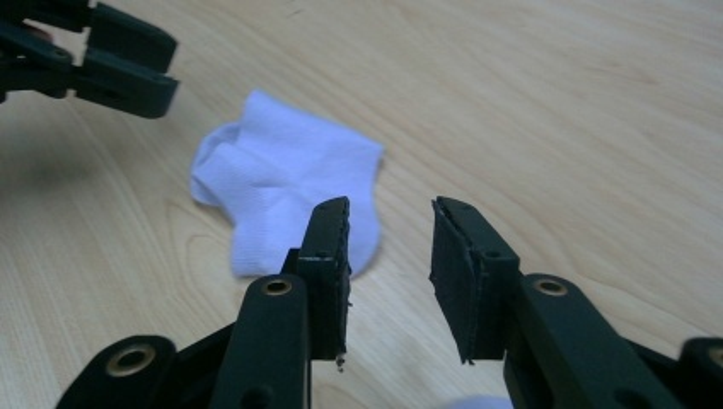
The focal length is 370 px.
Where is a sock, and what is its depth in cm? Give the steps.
Location: (282, 161)
Edges: (191, 180), (371, 188)
Apparent size = sqrt((371 - 191)^2 + (188 - 180)^2) = 180 px
Real size: about 9.1 cm
Depth = focal length * real size / apparent size = 370 * 9.1 / 180 = 18.7 cm
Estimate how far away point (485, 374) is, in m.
0.146
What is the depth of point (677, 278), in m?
0.165
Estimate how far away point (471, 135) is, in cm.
22.1
